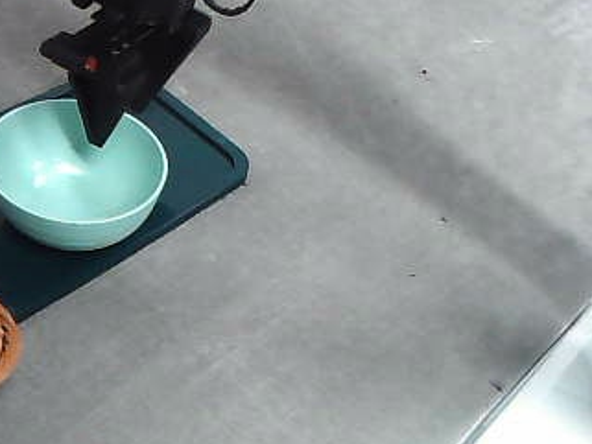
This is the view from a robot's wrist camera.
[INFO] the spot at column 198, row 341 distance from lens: 21.8 in
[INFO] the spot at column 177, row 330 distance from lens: 21.9 in
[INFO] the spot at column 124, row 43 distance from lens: 21.8 in
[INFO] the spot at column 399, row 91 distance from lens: 31.8 in
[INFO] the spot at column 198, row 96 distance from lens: 28.9 in
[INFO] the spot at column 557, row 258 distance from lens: 27.4 in
